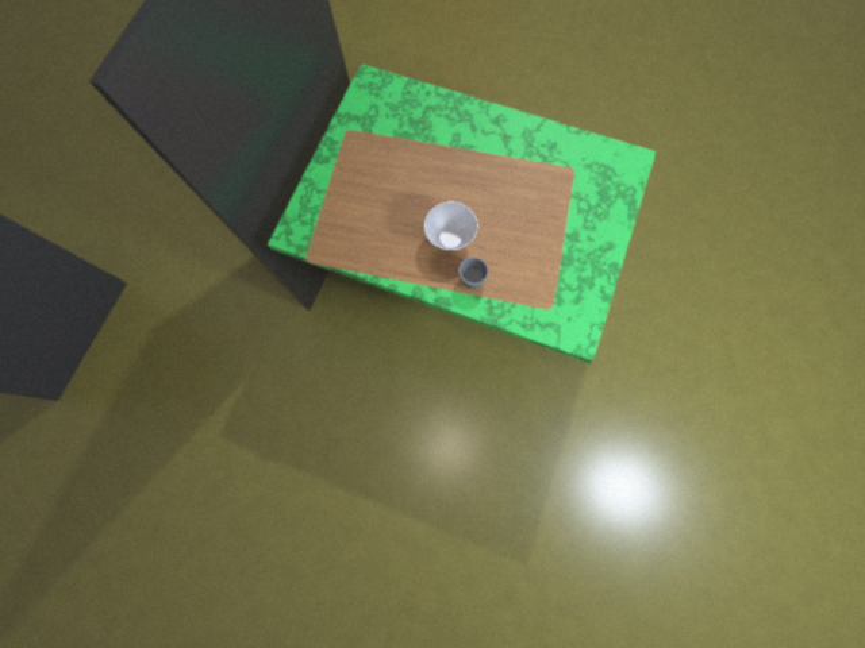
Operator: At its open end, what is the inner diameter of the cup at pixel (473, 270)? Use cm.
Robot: 6.5 centimeters.
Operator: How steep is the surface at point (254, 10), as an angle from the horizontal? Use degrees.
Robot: 90°.
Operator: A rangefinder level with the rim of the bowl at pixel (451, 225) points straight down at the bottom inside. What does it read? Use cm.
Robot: 6.8 centimeters.
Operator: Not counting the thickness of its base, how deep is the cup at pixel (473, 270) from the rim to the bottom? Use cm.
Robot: 5.1 centimeters.
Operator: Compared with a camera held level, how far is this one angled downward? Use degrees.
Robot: 74°.
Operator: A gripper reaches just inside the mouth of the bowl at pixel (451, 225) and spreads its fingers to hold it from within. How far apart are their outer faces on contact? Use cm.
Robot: 12.9 centimeters.
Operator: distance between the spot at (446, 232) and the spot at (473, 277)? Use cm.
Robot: 14.3 centimeters.
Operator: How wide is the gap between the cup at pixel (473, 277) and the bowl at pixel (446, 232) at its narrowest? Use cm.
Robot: 2.9 centimeters.
